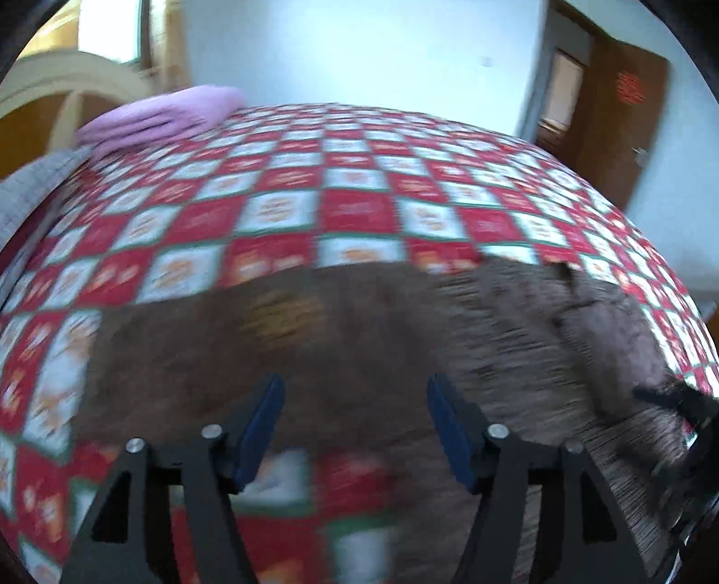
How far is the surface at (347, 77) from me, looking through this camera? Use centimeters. about 142.3 cm
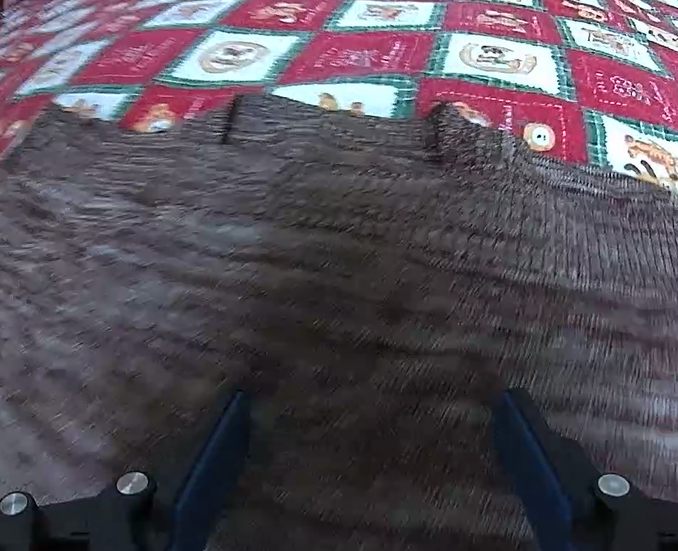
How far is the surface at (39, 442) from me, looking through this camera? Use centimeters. about 12.6 cm
